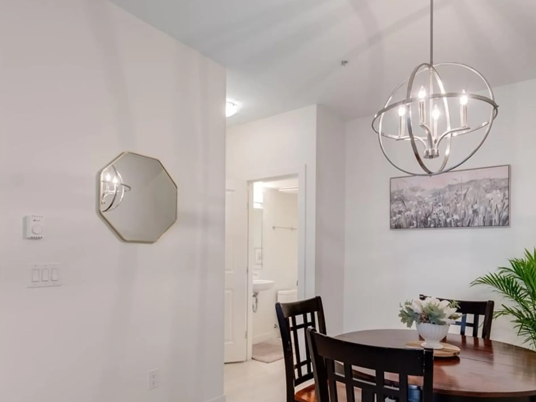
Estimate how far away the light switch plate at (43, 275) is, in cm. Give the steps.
Edge pixels: (30, 276), (60, 276)
Real size: about 15.5 cm
Size in pixels = 60 - 30 = 30 px
Focal length: about 390 px
Distance from the camera = focal length * real size / size in pixels = 390 * 15.5 / 30 = 201.5 cm
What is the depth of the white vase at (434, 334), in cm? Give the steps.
Edge pixels: (415, 326), (450, 326)
Real size: about 16.6 cm
Size in pixels = 450 - 415 = 35 px
Distance from the camera = focal length * real size / size in pixels = 390 * 16.6 / 35 = 185.0 cm
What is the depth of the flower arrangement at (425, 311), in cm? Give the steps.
Edge pixels: (398, 312), (458, 309)
Real size: about 29.0 cm
Size in pixels = sqrt((458 - 398)^2 + (312 - 309)^2) = 60 px
Distance from the camera = focal length * real size / size in pixels = 390 * 29.0 / 60 = 188.5 cm
